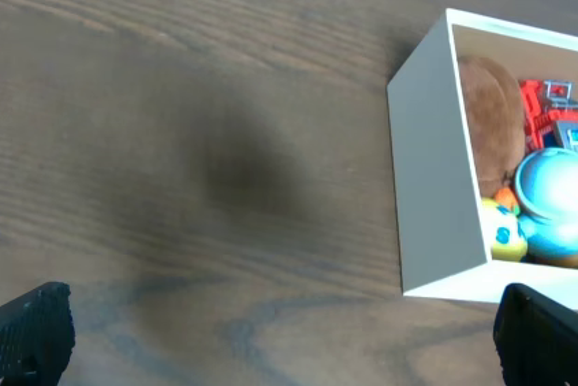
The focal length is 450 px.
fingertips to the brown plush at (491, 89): 274 mm.
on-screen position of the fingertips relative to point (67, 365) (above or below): Above.
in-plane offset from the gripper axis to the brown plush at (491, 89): 149 mm right, 26 mm down.
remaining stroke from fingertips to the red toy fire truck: 241 mm.
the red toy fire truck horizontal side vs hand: Right.
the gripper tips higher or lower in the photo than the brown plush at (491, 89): Lower.
